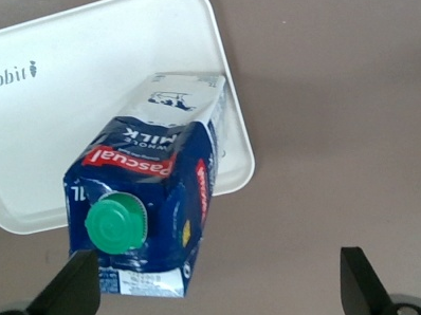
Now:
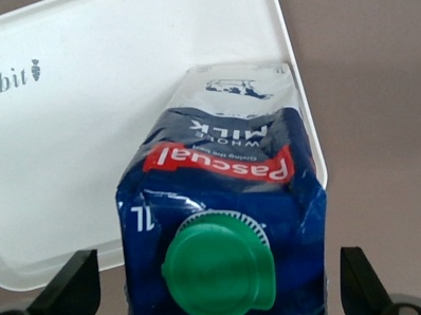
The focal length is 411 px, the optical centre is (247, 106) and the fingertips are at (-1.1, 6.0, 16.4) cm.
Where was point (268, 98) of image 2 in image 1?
[190, 110]
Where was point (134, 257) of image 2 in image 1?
[73, 215]
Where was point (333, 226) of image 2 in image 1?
[261, 202]
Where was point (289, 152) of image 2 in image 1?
[175, 158]
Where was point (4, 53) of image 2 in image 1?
[9, 55]
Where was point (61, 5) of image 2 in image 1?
[52, 22]
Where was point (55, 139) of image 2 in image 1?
[47, 121]
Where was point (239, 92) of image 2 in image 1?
[171, 104]
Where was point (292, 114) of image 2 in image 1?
[195, 127]
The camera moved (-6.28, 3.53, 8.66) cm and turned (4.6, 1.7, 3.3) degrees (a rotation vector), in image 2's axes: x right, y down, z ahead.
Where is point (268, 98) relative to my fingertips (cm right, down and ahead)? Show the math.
In image 1: (190, 110)
Lens distortion: small
Without the rotation = (190, 110) rotated by (-4.6, -1.7, -3.3) degrees = (179, 147)
Parallax in x = 179 - 268 = -89 px
Pixels from centre = 179 - 247 = -68 px
Depth = (focal length * move right - pixels from centre * move ahead) / parallax = (411 * (-6.28) - (-68) * 8.66) / (-89) = (-2581.08 - (-588.88)) / (-89) = -1992.2 / (-89) = 22.4 cm
Right of the camera = (x - centre x) * depth / focal length = (268 - 247) * 22.4 / 411 = 1.1 cm
Down from the camera = (y - centre y) * depth / focal length = (98 - 106) * 22.4 / 411 = -0.4 cm
Offset = (right, down, depth) - fingertips = (1.1, -0.4, 22.4) - (-1.1, 6.0, 16.4) = (2.2, -6.4, 6.0) cm
Would the fingertips close on that exact spot? no
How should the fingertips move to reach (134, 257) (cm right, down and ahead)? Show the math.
In image 1: (73, 215)
Lens distortion: small
Without the rotation = (73, 215) rotated by (-4.6, -1.7, -3.3) degrees = (61, 264)
Parallax in x = 61 - 134 = -73 px
Pixels from centre = 61 - 247 = -186 px
Depth = (focal length * move right - pixels from centre * move ahead) / parallax = (411 * (-6.28) - (-186) * 8.66) / (-73) = (-2581.08 - (-1610.76)) / (-73) = -970.32 / (-73) = 13.3 cm
Right of the camera = (x - centre x) * depth / focal length = (134 - 247) * 13.3 / 411 = -3.7 cm
Down from the camera = (y - centre y) * depth / focal length = (257 - 106) * 13.3 / 411 = 4.9 cm
Offset = (right, down, depth) - fingertips = (-3.7, 4.9, 13.3) - (-1.1, 6.0, 16.4) = (-2.6, -1.1, -3.1) cm
Would the fingertips close on that exact spot? maybe
